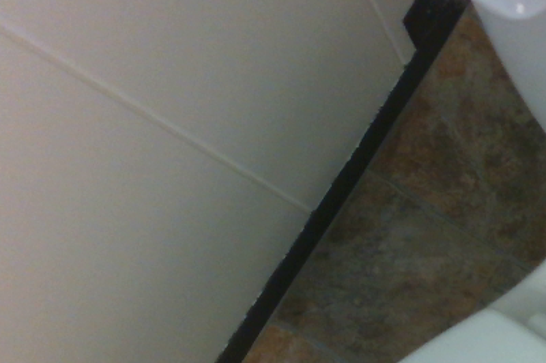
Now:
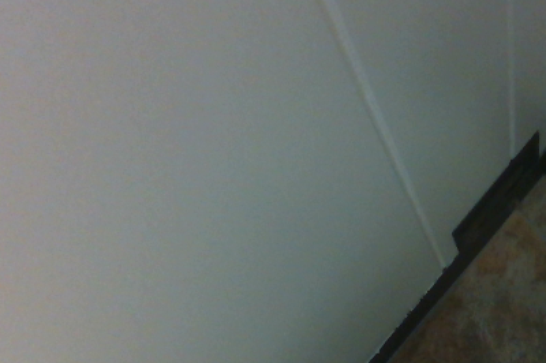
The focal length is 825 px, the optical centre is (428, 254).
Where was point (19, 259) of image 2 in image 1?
out of view
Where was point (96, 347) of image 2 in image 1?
[105, 33]
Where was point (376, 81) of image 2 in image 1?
out of view
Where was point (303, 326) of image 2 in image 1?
[279, 86]
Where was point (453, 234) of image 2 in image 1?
[404, 22]
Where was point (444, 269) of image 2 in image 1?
[405, 66]
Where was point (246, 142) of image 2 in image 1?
out of view
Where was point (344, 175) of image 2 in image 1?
out of view
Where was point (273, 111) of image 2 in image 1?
out of view
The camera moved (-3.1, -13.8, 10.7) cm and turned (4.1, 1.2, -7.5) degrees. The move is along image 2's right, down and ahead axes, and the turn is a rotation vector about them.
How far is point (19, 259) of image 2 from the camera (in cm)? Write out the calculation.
In image 1: out of view, so can't triangulate
Estimated depth ≈ 24.8 cm
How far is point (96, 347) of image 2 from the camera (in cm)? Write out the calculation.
In image 1: (105, 33)
Lens distortion: small
Corrected for the turn = (105, 33) rotated by (-4.1, -1.2, 7.5) degrees = (119, 53)
Parallax in y = 53 - 347 = -294 px
Pixels from centre = 53 - 254 = -201 px
Depth = (focal length · move down - pixels from centre · move ahead) / parallax = (825 · (-13.8) - (-201) · 10.7) / (-294) = (-11385 - (-2150.7)) / (-294) = -9234.3 / (-294) = 31.4 cm
